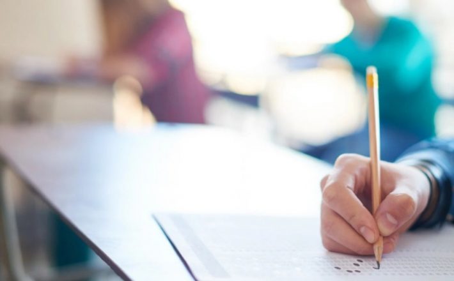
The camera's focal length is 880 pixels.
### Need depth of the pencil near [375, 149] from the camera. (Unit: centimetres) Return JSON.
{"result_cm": 77.1}

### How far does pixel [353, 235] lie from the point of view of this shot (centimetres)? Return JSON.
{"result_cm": 73.7}

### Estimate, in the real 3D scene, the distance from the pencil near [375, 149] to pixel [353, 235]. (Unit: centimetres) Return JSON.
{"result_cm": 8.3}

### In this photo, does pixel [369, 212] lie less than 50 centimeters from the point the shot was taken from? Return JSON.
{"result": false}

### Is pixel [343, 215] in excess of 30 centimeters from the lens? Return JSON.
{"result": true}

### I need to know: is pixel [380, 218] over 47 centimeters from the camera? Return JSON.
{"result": true}

